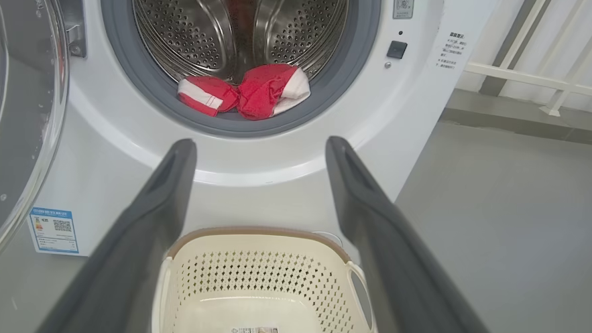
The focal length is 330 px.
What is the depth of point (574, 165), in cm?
129.4
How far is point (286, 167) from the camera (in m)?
0.519
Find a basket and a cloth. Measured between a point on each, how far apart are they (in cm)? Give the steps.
Basket: pixel (257, 284), depth: about 59.7 cm
Cloth: pixel (275, 86), depth: about 49.2 cm
Difference across the image: about 35.4 cm
Depth difference = 59.7 - 49.2 = 10.5 cm
Total distance = sqrt(difference across the image^2 + depth difference^2) = sqrt(35.4^2 + 10.5^2) = 36.9 cm
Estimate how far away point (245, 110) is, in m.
0.487
